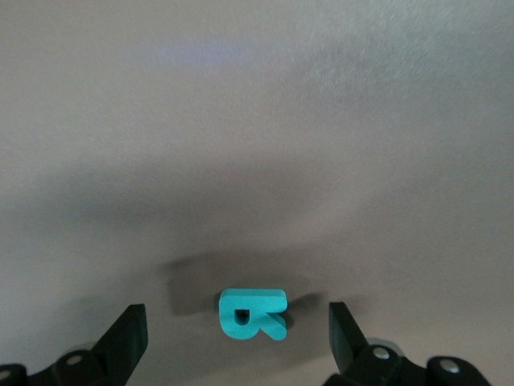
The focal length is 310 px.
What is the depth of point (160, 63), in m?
0.138
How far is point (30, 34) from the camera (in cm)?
13.8
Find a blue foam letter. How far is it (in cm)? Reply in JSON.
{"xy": [259, 305], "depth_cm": 15.5}
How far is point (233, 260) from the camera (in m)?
0.159
